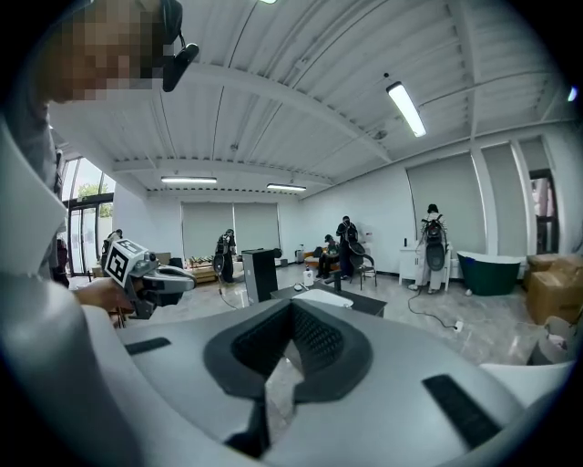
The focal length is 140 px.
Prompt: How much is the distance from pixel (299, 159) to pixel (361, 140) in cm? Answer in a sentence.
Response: The 3D distance between pixel (299, 159) and pixel (361, 140) comes to 133 cm.

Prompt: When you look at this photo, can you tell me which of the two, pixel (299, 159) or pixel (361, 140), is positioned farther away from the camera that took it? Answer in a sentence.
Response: Between pixel (299, 159) and pixel (361, 140), the more distant from the lens is pixel (299, 159).

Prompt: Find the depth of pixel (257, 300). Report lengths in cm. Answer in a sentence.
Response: From the look of it, pixel (257, 300) is 173 cm from the camera.

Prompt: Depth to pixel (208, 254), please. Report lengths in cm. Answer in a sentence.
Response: The distance from the camera to pixel (208, 254) is 398 cm.

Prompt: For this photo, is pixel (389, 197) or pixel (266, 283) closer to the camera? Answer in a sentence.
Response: In this photo, of pixel (389, 197) and pixel (266, 283), the one closer to the camera is pixel (266, 283).

